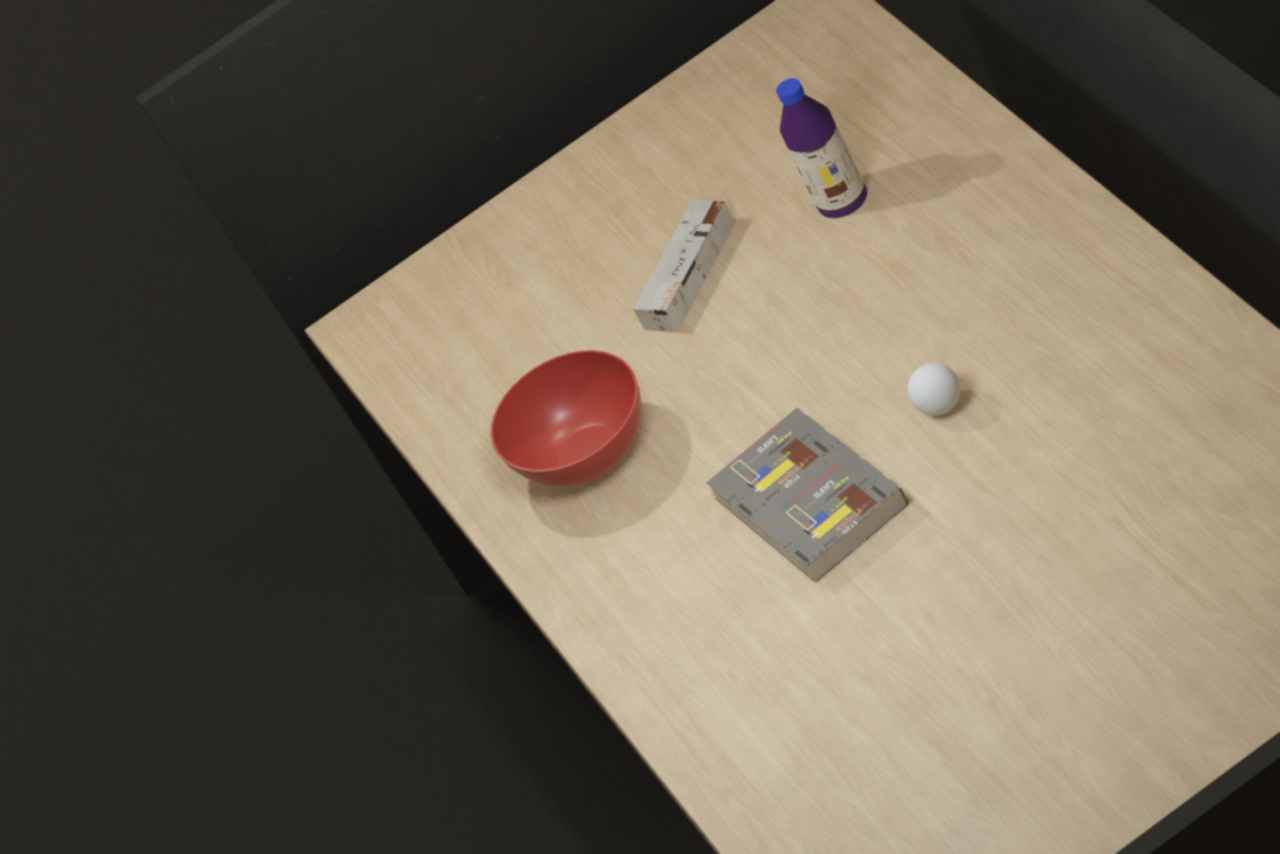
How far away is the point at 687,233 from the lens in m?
3.995

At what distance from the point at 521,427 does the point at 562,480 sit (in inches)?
5.08

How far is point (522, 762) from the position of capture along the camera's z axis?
4.427 meters

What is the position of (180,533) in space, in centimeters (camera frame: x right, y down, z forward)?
(-67.4, 15.6, 498.9)

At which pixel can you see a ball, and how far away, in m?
(934, 389), 3.655 m

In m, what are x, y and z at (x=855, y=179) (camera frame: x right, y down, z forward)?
(0.250, -0.287, 3.949)

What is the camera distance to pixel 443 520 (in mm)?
4579

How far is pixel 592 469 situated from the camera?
3773mm

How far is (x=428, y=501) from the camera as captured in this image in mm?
4550

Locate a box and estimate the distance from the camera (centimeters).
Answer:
(684, 266), 395.9 centimeters

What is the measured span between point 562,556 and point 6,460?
5.700ft

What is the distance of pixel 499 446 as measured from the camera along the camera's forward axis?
3.838m

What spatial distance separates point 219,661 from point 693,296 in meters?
1.144

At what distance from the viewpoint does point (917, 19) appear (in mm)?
5122

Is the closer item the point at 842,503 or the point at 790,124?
the point at 842,503

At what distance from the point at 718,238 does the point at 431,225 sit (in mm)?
478

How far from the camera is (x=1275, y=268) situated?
3971 mm

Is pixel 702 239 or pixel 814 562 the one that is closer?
pixel 814 562
